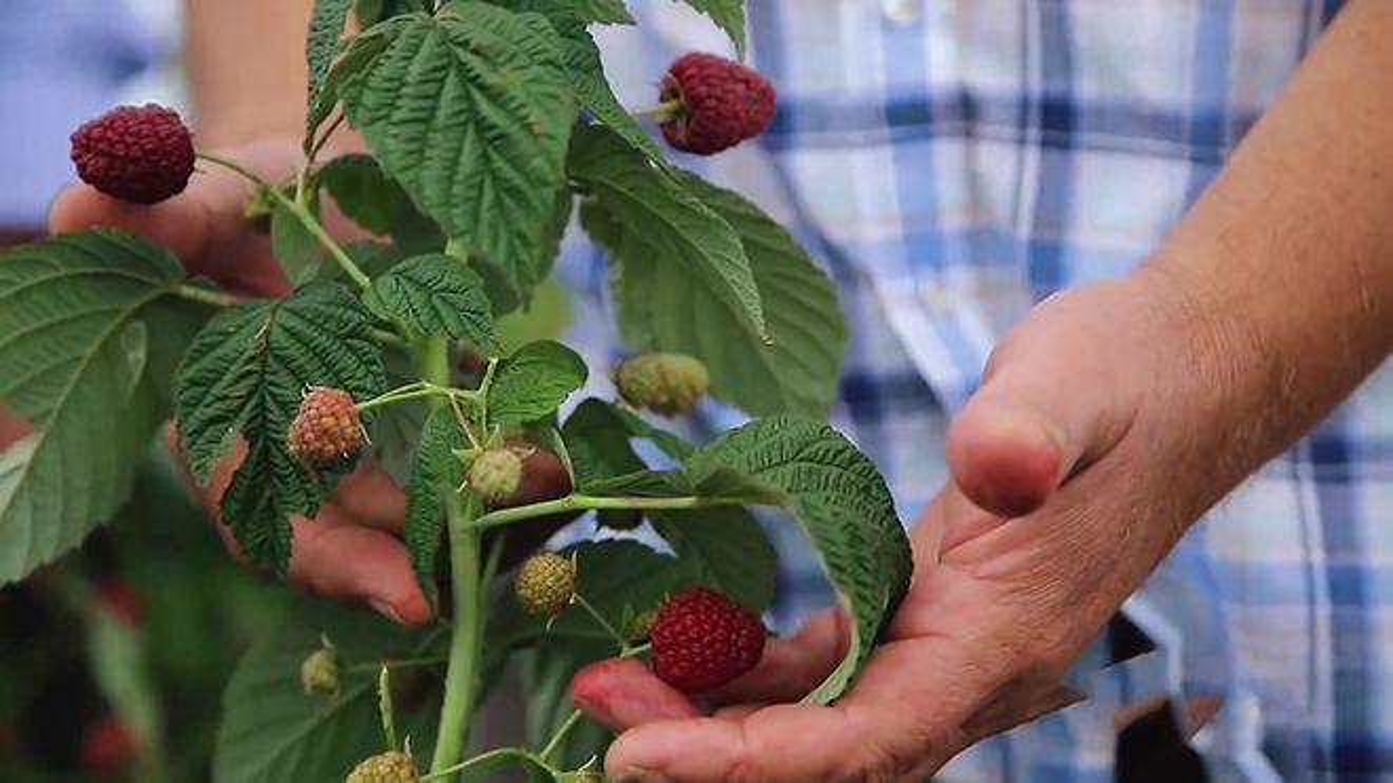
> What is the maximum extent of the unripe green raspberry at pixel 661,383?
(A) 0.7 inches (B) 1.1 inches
A
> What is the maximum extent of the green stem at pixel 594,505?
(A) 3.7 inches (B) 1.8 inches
B
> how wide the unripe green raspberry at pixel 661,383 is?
0.4 inches
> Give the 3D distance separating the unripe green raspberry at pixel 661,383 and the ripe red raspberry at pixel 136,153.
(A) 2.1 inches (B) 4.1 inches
B
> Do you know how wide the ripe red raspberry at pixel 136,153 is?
0.9 inches
